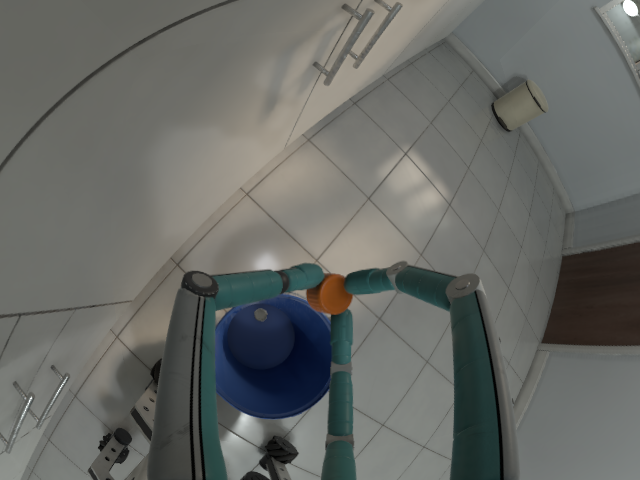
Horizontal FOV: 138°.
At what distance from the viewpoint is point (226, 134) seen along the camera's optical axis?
0.364 m

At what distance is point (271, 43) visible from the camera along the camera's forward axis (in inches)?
9.64

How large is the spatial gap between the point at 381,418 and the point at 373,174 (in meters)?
0.922

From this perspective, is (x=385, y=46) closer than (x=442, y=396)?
Yes

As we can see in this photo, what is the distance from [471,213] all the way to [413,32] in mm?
847

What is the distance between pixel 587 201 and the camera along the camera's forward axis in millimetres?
1443

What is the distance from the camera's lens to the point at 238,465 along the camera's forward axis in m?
0.626

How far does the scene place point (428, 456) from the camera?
0.852m

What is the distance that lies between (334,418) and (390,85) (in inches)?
52.80

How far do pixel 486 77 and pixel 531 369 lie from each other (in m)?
2.055

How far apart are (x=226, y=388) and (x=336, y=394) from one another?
1.523 feet

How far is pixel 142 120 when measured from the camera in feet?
0.605

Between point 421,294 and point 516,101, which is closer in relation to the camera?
point 421,294

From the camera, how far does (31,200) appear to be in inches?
4.51

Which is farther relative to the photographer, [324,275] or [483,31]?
[483,31]

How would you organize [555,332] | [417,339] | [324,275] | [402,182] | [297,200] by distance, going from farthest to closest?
[555,332], [402,182], [417,339], [297,200], [324,275]

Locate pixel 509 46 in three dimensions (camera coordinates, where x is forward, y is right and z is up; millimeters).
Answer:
(1154, 1306, 1333)

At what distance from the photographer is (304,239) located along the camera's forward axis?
0.837m

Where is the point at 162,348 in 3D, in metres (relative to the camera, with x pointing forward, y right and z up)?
(0.636, -0.458, -0.315)

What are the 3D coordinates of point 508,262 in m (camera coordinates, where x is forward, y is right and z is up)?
(1.194, 1.025, -0.122)

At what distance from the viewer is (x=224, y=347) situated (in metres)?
0.634

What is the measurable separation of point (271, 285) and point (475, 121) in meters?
1.708

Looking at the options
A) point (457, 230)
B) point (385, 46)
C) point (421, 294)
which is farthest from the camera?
point (457, 230)
